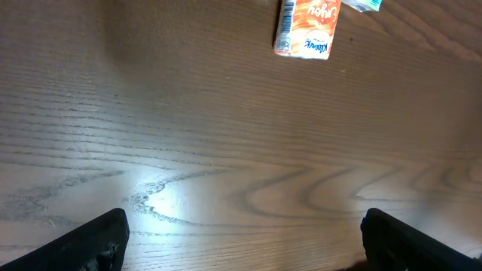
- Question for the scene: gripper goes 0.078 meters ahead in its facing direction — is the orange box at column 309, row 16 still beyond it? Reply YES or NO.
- YES
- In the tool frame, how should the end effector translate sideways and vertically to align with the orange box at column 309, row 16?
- Shift 6.1 centimeters right and 7.3 centimeters up.
